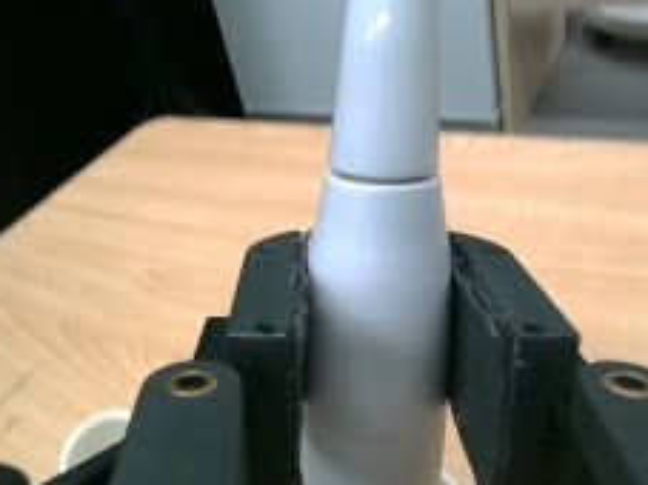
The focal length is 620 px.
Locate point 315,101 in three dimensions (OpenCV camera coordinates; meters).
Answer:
(-0.022, -0.365, 1.607)

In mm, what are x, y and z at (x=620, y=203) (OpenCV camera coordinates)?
(159, -21, 334)

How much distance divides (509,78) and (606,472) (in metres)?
1.493

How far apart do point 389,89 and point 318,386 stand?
44 millimetres

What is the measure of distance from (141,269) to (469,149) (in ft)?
0.737

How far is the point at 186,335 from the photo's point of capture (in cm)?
33.0

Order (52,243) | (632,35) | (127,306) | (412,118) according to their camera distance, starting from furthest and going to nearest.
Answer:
(632,35) → (52,243) → (127,306) → (412,118)

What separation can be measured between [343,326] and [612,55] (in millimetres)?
1910

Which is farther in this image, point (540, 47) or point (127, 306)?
point (540, 47)

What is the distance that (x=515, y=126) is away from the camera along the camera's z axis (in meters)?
1.519

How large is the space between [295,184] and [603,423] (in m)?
0.369

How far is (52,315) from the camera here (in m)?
0.371

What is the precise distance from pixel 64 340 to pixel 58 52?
0.871 meters

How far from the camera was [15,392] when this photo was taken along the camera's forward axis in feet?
1.068

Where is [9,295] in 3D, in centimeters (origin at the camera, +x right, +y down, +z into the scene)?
(-20.3, 3.4, 39.8)

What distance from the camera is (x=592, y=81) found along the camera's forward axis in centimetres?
165.2

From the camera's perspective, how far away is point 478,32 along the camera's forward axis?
1397mm

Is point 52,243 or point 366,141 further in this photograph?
point 52,243

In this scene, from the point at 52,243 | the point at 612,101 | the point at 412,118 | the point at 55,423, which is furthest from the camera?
the point at 612,101

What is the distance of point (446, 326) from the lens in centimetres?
9.3

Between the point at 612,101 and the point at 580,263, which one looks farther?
the point at 612,101

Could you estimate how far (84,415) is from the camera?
0.302 meters

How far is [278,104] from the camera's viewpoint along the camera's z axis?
166.7 centimetres
